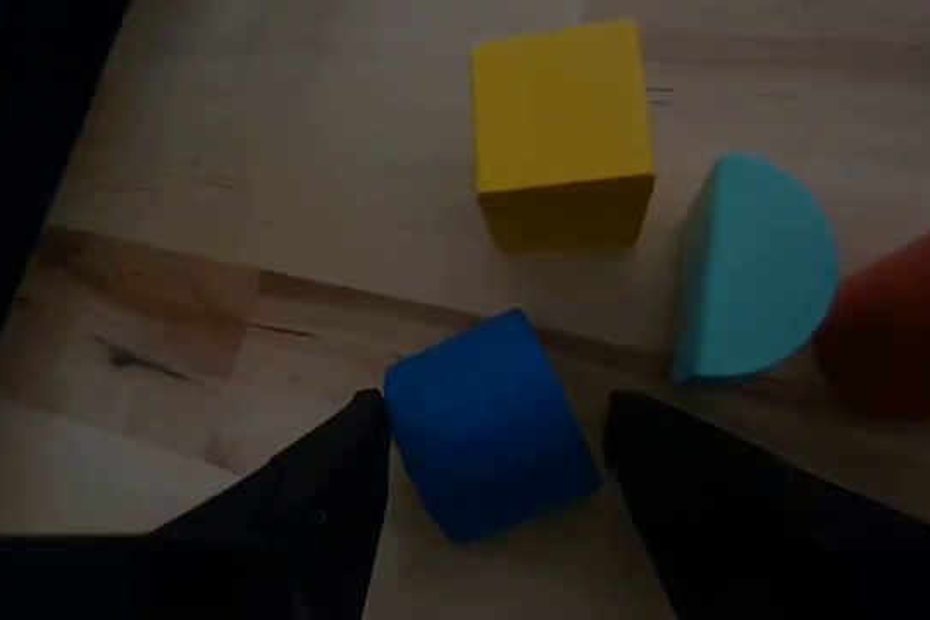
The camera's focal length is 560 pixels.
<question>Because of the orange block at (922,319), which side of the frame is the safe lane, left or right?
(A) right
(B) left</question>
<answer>B</answer>
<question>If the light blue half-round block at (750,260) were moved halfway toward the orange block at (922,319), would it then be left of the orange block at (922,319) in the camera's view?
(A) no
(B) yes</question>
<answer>B</answer>
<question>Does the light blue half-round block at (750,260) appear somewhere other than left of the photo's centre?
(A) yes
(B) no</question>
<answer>A</answer>
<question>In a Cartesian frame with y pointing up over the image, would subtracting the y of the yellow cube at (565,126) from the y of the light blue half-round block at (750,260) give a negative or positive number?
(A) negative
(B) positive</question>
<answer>A</answer>
